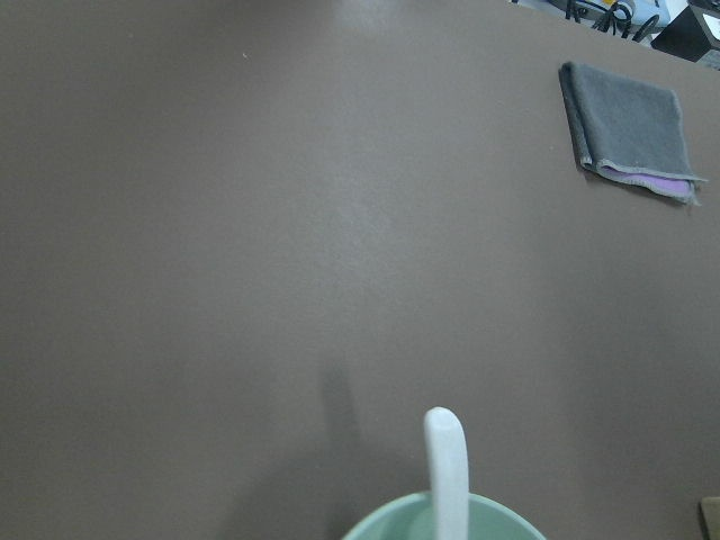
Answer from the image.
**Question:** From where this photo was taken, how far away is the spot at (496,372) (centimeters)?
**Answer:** 32.2 cm or so.

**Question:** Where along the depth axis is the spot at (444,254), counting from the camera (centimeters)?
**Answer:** Approximately 34.7 cm.

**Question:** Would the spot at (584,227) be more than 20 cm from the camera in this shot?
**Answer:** Yes.

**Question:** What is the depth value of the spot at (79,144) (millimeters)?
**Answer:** Somewhere near 293 mm.

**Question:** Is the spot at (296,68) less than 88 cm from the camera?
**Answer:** Yes.

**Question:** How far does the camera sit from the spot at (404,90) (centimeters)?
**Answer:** 39.9 cm, roughly.

